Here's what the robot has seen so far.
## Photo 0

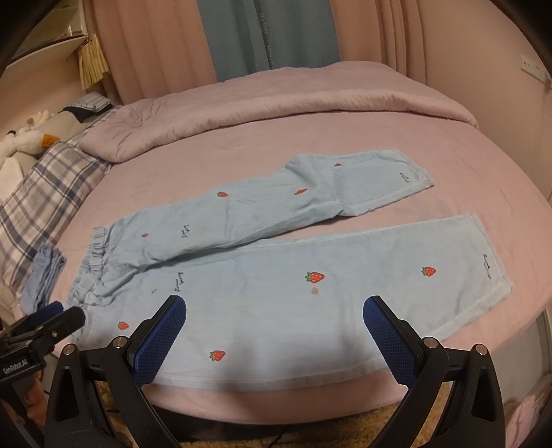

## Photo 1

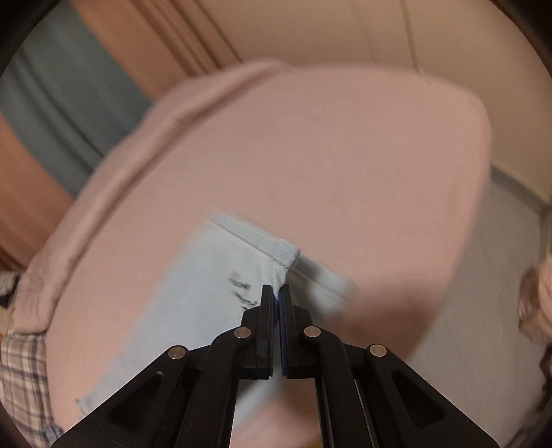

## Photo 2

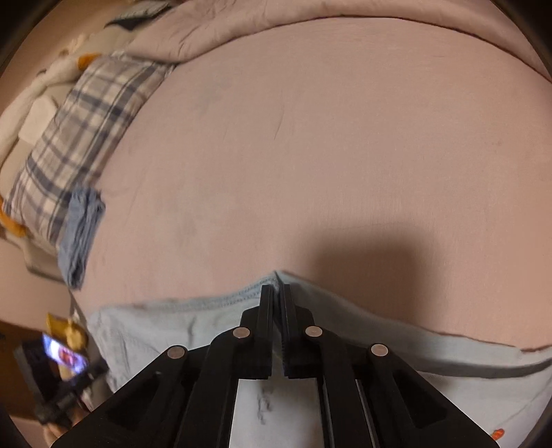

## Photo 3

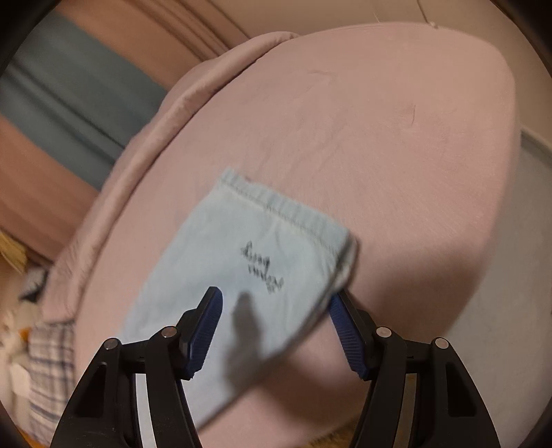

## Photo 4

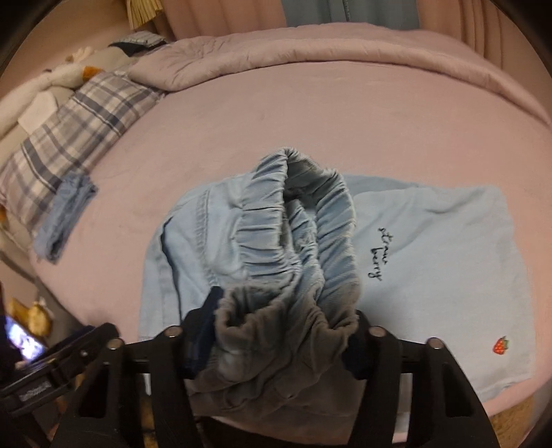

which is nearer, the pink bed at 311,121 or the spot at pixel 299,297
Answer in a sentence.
It looks like the spot at pixel 299,297 is nearer.
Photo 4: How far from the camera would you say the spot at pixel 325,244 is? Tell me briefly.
About 11.0 centimeters.
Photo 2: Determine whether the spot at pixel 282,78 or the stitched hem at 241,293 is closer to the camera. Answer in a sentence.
It looks like the stitched hem at 241,293 is nearer.
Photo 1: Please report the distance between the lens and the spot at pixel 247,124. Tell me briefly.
Somewhere near 37.6 centimeters.
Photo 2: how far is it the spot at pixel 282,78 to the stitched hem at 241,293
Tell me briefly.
Approximately 24.8 centimeters.
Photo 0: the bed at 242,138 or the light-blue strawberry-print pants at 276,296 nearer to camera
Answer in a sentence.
The light-blue strawberry-print pants are closest.
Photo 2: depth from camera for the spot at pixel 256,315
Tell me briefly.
Approximately 9.2 centimeters.
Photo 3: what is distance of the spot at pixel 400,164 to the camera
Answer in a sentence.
It's about 11.0 centimeters away.
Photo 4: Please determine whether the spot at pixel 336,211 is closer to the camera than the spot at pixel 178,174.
Yes
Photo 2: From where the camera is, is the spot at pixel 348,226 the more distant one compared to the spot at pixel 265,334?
Yes
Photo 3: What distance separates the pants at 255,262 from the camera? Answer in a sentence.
It's about 13.8 centimeters away.
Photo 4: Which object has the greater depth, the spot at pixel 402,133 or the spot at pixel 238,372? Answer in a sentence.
The spot at pixel 402,133 lies farther out.
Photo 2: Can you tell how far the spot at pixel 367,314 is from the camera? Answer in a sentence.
The spot at pixel 367,314 sits about 10.5 centimeters away.
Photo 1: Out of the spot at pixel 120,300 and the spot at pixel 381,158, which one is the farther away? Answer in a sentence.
The spot at pixel 120,300 is more distant.
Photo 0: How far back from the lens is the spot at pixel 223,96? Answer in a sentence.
The depth is 77.8 centimeters.
